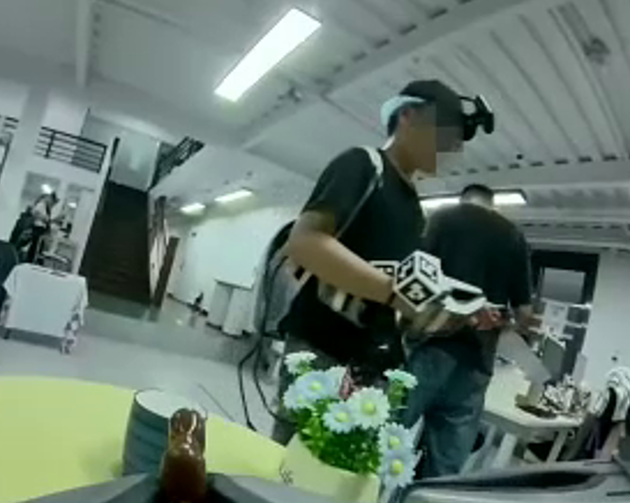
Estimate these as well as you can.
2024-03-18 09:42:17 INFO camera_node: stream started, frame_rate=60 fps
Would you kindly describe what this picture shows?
Two people in dark shirts stand in a bright indoor space, one wearing a cap with a headset and holding marker-covered devices, with a pot of daisy-like flowers on a table in front.

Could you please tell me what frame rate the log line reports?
The log line reports a frame rate of 60 fps.

The spot at pixel (416, 40) — depth?
250 centimetres.

How far from the camera would you say the spot at pixel (478, 181) is?
446 centimetres.

Looking at this photo, what's the depth of the cup at (151, 425)?
27 centimetres.

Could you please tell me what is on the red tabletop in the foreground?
The tabletop is yellow-green, not red.

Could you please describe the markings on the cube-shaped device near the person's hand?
It has black and white square markings that look like printed codes.

